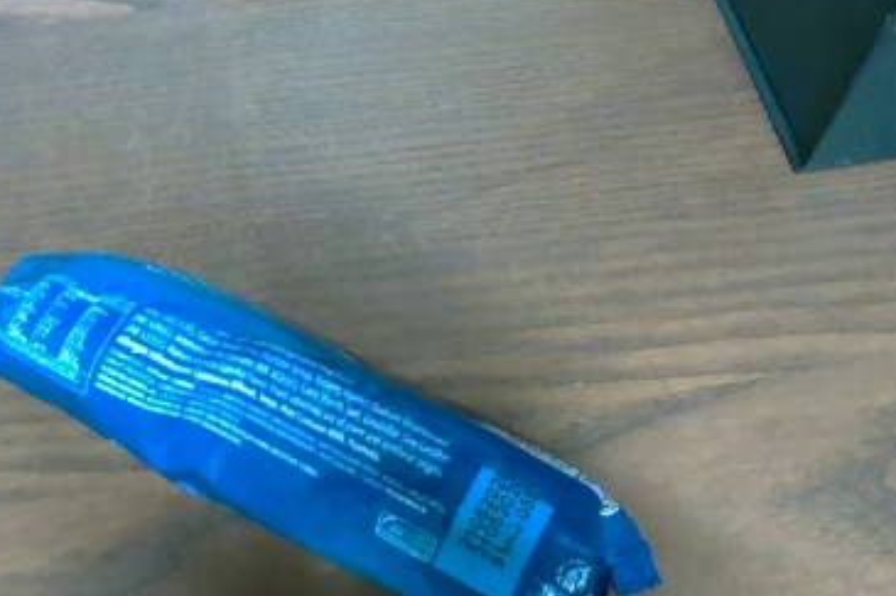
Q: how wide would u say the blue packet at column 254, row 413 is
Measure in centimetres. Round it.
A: 4 centimetres
